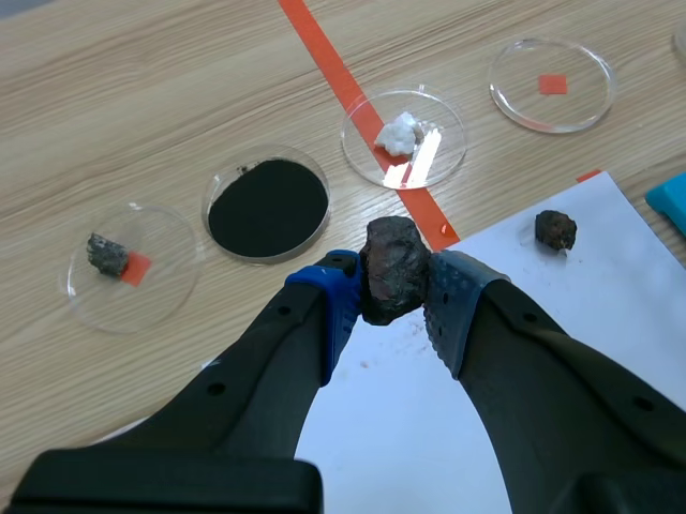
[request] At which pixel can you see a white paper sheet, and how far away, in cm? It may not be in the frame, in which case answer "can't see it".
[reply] (429, 427), 23.7 cm
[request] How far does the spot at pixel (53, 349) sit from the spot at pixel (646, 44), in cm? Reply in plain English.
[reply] My estimate is 49.5 cm.
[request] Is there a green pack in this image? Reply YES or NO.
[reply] NO
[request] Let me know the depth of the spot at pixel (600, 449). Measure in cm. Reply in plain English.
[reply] 7.2 cm from the camera.
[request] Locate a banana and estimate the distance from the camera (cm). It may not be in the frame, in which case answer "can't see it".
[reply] can't see it
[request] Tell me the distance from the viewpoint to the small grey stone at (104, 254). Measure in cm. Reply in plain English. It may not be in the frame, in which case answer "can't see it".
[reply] Maybe 26.5 cm.
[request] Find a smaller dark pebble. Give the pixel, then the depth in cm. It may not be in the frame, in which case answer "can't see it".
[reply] (556, 227), 26.0 cm
